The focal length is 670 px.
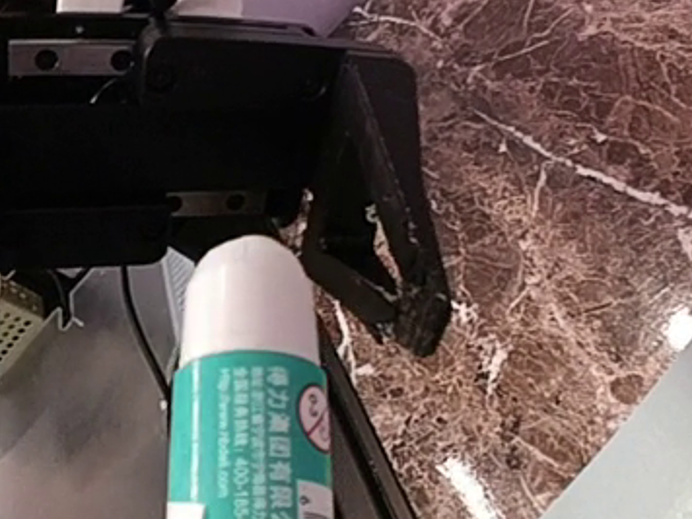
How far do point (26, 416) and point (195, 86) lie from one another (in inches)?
26.00

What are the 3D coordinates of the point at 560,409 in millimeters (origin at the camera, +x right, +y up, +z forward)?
(110, -75, 322)

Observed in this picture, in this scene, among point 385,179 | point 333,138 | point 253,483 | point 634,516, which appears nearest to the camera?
point 253,483

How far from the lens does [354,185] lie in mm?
178

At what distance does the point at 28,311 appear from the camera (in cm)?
76.0

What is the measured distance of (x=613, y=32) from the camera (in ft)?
1.36

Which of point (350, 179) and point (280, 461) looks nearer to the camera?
point (280, 461)

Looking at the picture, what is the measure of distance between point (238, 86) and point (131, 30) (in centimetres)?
3.3

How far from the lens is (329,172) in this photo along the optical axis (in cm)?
17.9

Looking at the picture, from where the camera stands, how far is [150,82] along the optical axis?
6.08 inches

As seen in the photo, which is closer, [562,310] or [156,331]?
[562,310]

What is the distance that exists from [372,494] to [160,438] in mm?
219

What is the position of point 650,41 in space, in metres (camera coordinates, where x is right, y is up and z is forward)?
(0.202, 0.138, 0.391)

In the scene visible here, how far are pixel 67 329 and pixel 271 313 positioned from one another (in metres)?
0.71

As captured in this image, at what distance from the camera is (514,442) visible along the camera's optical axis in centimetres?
33.0

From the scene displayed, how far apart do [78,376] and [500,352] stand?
47.3cm

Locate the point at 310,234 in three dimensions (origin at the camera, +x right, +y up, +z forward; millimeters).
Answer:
(-10, 7, 190)

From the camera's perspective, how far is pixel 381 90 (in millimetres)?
162

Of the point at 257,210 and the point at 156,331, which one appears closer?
the point at 257,210

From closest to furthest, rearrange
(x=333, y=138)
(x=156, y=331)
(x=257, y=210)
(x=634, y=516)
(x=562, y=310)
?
1. (x=333, y=138)
2. (x=257, y=210)
3. (x=634, y=516)
4. (x=562, y=310)
5. (x=156, y=331)

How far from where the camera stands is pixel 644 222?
0.34m

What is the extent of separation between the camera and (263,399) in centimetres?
8.7
